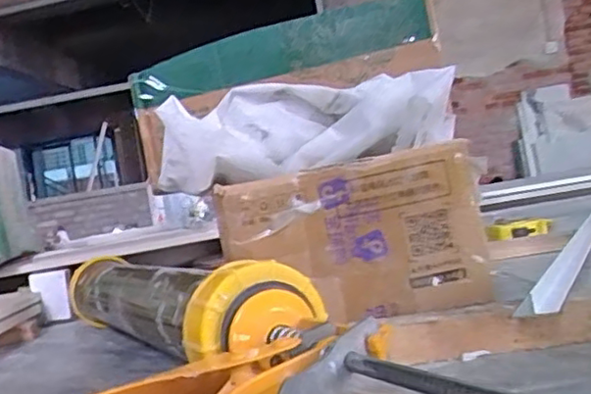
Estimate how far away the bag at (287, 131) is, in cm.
44.4
